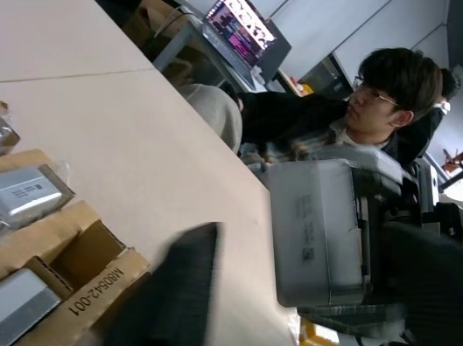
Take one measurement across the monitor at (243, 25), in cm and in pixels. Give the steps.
Physical size ~ 17.6 cm
Endpoints: (227, 41), (257, 13)
Apparent size = sqrt((257 - 227)**2 + (41 - 13)**2) = 41 px
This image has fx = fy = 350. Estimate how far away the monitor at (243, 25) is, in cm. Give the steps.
Distance = focal length * physical size / apparent size = 350 * 17.6 / 41 = 150.2 cm
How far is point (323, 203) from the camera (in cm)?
10.3
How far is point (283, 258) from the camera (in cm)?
9.8
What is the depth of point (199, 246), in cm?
8.5
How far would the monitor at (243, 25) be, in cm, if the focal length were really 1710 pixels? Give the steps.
Distance = focal length * physical size / apparent size = 1710 * 17.6 / 41 = 734.0 cm
